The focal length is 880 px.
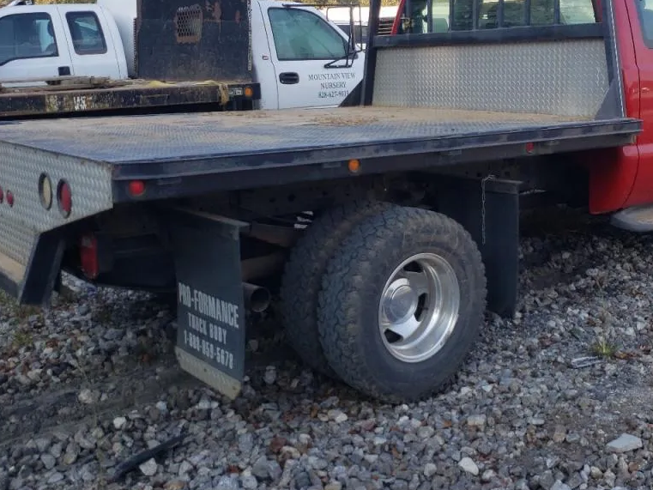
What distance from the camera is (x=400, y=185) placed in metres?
4.28

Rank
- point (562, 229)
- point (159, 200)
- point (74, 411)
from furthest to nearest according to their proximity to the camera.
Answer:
1. point (562, 229)
2. point (74, 411)
3. point (159, 200)

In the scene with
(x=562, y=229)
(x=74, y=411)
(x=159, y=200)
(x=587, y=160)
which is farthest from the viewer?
(x=562, y=229)

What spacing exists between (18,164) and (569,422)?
2475mm

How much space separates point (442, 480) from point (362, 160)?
4.11ft

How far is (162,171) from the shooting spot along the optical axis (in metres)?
2.96

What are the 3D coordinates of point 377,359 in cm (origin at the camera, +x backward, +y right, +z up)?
(-374, 22, -48)

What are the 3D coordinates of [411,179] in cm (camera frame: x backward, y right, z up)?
(-436, 42, 32)

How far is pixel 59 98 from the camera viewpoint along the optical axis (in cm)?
680

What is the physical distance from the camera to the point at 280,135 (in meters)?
3.95

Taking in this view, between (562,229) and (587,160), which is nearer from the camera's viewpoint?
(587,160)

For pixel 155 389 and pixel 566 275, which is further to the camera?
pixel 566 275

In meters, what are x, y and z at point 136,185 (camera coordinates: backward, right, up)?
(-2.93, -0.61, 0.20)

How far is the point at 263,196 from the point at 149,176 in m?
0.83

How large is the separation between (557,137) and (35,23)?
23.0 feet

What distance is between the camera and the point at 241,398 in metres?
4.10

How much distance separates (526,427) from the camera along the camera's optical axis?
3638mm

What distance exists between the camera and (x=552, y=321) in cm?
491

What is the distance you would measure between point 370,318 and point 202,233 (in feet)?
2.54

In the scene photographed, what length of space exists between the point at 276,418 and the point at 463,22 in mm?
3079

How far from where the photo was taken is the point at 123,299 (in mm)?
5509

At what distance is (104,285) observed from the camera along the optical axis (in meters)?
3.90

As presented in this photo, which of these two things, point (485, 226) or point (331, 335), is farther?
point (485, 226)
